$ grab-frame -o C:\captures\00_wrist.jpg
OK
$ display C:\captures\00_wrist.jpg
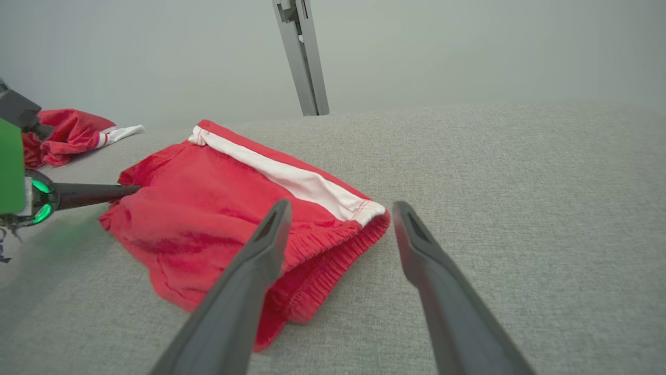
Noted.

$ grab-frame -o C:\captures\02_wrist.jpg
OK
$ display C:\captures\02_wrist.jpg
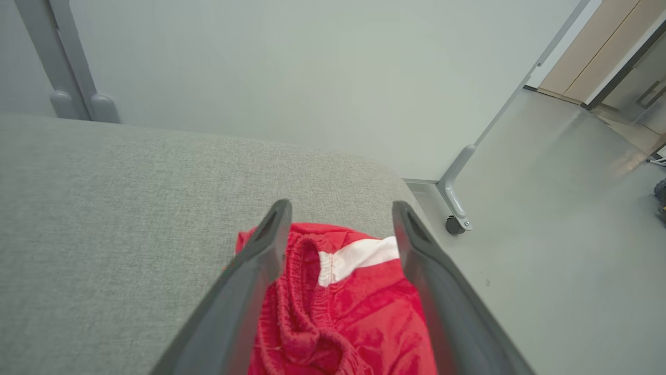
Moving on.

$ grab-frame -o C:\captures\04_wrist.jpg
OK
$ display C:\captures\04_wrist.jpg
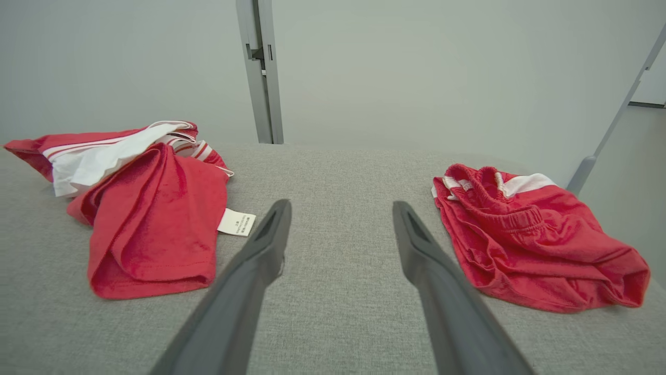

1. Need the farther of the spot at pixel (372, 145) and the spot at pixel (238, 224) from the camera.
The spot at pixel (372, 145).
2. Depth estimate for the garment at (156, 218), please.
Around 23.2 cm.
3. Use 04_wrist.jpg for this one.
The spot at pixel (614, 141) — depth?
Around 69.8 cm.
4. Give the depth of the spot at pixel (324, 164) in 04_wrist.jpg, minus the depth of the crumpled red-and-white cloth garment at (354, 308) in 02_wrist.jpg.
20.8 cm.
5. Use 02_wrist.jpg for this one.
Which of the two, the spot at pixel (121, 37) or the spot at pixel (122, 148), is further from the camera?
The spot at pixel (121, 37).
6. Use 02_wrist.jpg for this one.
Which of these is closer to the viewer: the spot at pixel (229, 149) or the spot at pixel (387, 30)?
The spot at pixel (229, 149).
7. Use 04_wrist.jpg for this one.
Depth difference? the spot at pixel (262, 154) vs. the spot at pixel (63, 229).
Around 15.6 cm.
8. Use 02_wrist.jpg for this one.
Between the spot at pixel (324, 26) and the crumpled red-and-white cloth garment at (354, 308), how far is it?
Around 50.1 cm.
